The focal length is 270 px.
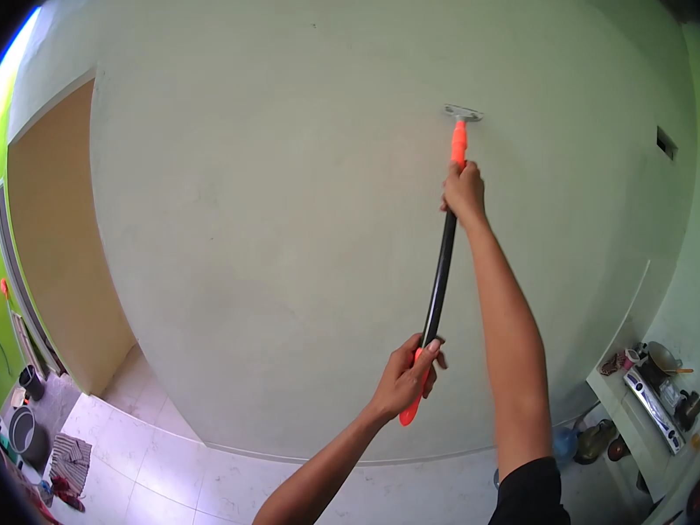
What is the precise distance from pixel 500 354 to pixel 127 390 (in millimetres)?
2768

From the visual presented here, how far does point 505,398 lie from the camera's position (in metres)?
0.261

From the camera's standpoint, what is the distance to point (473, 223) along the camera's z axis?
1.183 feet

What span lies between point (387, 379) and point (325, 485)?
0.187 metres

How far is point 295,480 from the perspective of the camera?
0.915 ft

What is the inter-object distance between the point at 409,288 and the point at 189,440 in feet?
5.568

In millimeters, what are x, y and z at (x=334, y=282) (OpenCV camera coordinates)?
(-42, 53, 707)

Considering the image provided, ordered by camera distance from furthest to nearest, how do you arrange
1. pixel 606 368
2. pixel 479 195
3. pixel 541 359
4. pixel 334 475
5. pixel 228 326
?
1. pixel 606 368
2. pixel 228 326
3. pixel 479 195
4. pixel 334 475
5. pixel 541 359

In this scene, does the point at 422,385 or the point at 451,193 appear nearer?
the point at 422,385

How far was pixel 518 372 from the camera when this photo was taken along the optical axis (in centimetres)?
26.0

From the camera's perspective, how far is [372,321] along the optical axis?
776mm

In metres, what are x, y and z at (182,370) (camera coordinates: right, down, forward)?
(-0.669, 0.423, 0.855)

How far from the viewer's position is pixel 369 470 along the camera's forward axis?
1.250 m

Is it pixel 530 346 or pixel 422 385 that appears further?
pixel 422 385

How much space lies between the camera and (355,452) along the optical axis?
30.6 centimetres

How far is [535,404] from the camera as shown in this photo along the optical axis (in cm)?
23.0

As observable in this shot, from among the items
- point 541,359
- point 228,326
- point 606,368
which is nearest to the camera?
point 541,359

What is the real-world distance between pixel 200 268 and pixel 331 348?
470 millimetres

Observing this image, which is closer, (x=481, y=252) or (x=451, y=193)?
(x=481, y=252)

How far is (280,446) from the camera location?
119.2 cm

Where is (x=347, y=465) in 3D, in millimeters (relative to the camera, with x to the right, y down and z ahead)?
(-8, 285, 299)

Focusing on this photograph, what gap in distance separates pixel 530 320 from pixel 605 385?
1457mm

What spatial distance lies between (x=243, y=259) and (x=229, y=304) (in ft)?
0.532
